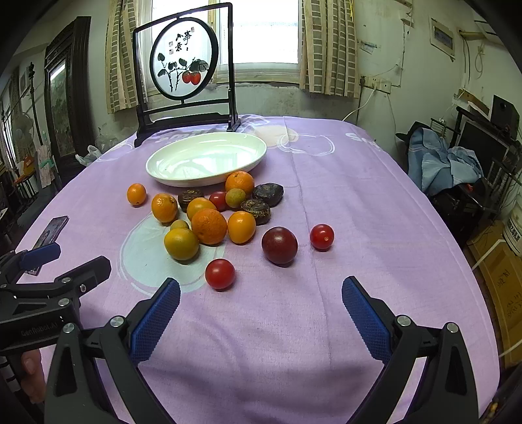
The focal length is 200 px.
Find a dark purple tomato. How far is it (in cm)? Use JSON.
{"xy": [278, 243], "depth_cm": 20.4}
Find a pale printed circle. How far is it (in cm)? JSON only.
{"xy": [145, 262], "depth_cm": 21.6}
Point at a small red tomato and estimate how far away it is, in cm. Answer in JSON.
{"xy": [220, 273], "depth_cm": 18.6}
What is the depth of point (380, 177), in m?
0.362
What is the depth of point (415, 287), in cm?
17.8
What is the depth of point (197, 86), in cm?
48.3
